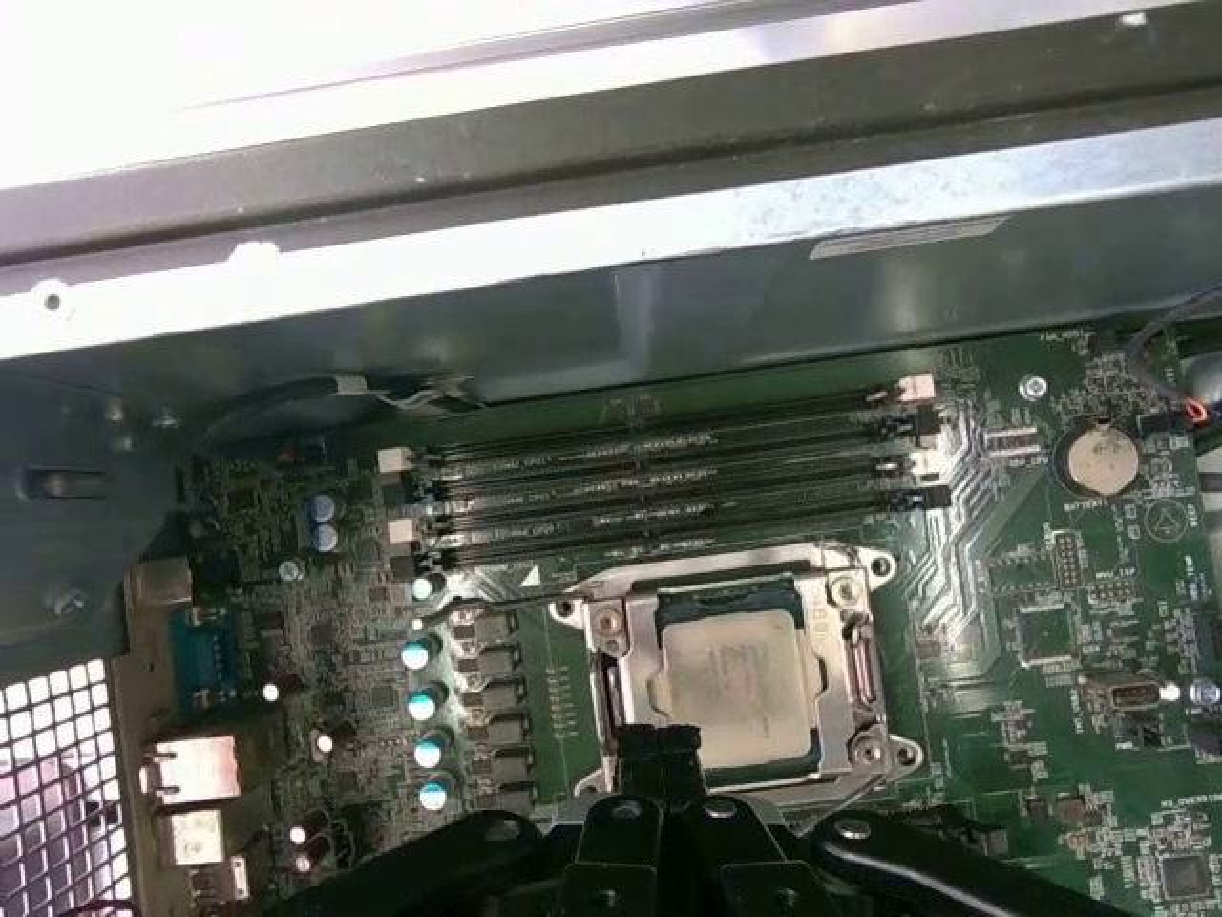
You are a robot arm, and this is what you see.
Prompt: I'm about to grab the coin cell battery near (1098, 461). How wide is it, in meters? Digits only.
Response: 0.021

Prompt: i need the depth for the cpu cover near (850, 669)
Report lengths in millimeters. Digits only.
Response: 216

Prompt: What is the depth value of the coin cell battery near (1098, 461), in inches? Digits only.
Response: 8.5

